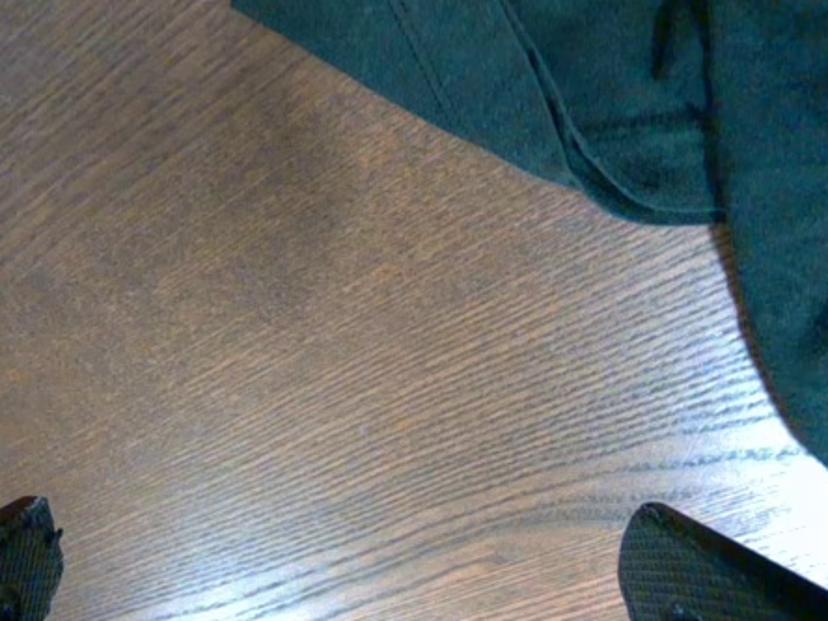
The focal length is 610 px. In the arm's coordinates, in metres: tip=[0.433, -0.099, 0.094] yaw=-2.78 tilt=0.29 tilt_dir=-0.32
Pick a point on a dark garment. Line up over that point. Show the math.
Dark garment: at (793, 198)
Where the gripper would land: (415, 345)
Offset right in the picture ~ 0.094 m
Offset up in the picture ~ 0.049 m
Picture right, in the arm's axes = (cos(yaw), sin(yaw)) = (cos(-2.78), sin(-2.78)) = (-0.935, -0.354)
Picture up, in the arm's axes = (-sin(yaw), cos(yaw)) = (0.354, -0.935)
Move = offset right * picture right + offset up * picture up = 0.094 * (-0.935, -0.354) + 0.049 * (0.354, -0.935) = (-0.071, -0.079) m
Target = tip + move = (0.433, -0.099) + (-0.071, -0.079) = (0.362, -0.178) m
Distance to move = sqrt((-0.071)**2 + (-0.079)**2) = 0.106 m
Lined up before the move (within 0.02 m)? 0.106 >= 0.02, so no
